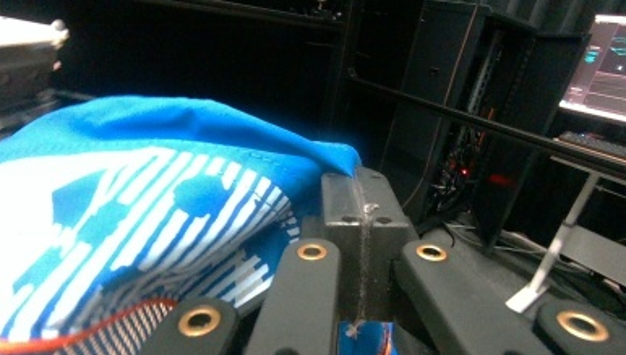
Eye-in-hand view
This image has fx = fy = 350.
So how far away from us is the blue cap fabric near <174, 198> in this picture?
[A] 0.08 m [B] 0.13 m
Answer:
A
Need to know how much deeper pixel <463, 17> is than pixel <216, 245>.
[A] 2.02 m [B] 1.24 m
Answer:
B
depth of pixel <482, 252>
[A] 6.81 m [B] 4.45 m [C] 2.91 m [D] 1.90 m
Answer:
D
